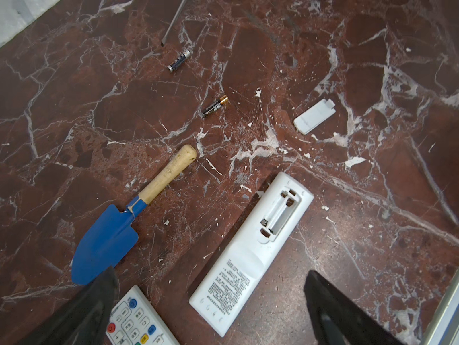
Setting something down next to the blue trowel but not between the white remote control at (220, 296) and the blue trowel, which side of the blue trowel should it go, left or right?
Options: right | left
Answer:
left
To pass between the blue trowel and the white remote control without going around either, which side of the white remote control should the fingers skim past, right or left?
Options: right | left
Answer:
left
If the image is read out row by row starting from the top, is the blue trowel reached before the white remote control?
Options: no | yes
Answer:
yes
